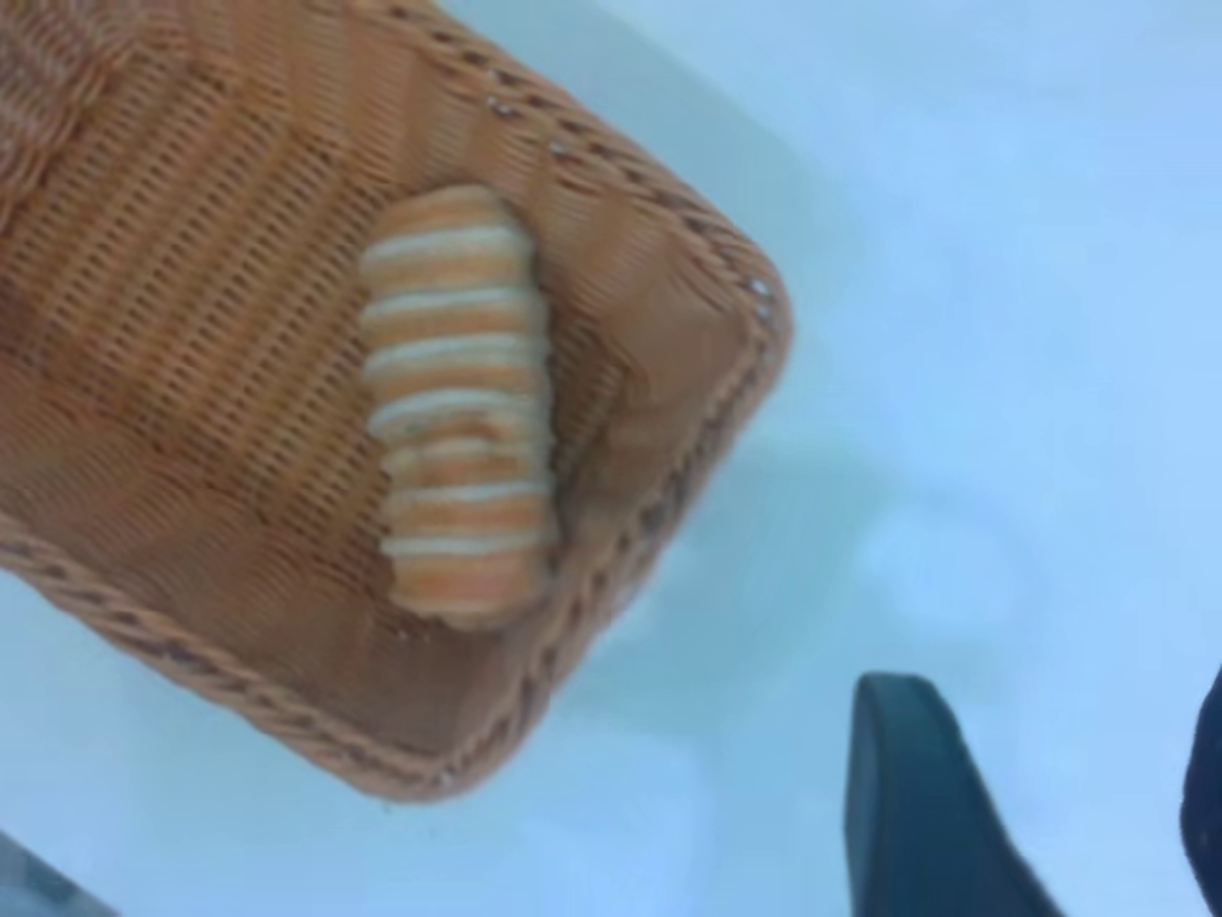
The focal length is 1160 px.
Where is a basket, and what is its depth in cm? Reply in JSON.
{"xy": [205, 153], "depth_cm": 43.1}
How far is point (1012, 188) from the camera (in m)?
0.44
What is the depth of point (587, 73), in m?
0.44
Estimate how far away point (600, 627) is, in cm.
34.5
